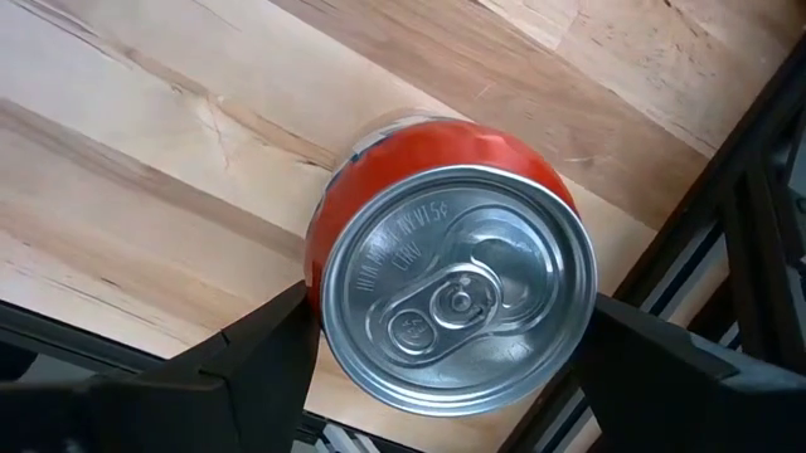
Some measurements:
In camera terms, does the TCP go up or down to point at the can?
up
